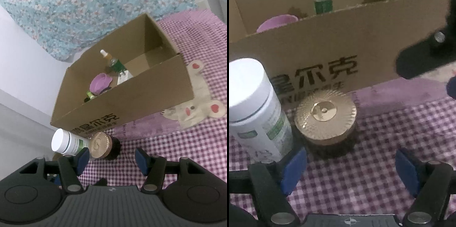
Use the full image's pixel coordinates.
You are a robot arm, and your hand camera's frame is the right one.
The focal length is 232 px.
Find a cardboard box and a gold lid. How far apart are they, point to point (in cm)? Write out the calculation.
Cardboard box: pixel (320, 48), depth ≈ 22.4 cm
Gold lid: pixel (326, 122), depth ≈ 20.9 cm
Offset in the image plane ≈ 7.1 cm
Depth offset = 22.4 − 20.9 = 1.5 cm
Straight-line distance = √(offset in the image plane² + depth offset²) = √(7.1² + 1.5²) = 7.3 cm
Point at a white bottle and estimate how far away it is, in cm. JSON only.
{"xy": [249, 107], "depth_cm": 15.3}
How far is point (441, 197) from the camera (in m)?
0.072
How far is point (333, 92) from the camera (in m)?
0.228
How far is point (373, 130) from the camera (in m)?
0.250
